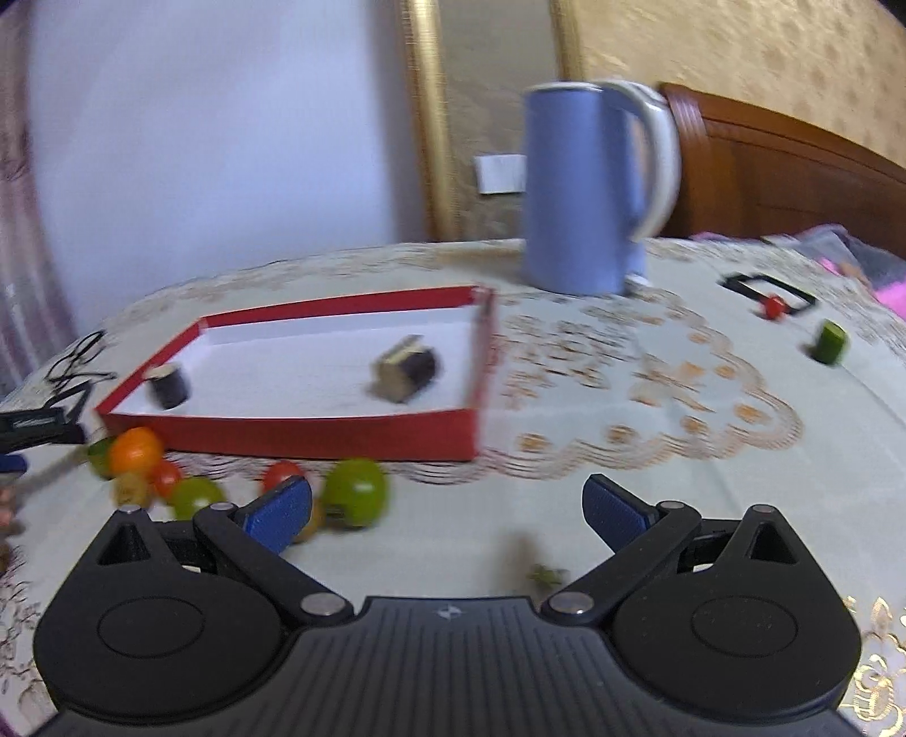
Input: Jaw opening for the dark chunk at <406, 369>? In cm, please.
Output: 3.3
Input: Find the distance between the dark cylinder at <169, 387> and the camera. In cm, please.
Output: 30.4
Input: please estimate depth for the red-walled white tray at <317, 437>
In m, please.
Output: 0.229
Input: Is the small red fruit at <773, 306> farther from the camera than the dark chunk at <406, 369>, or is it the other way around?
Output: small red fruit
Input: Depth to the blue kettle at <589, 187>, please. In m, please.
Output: 0.375
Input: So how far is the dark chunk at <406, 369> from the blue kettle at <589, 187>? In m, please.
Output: 0.269
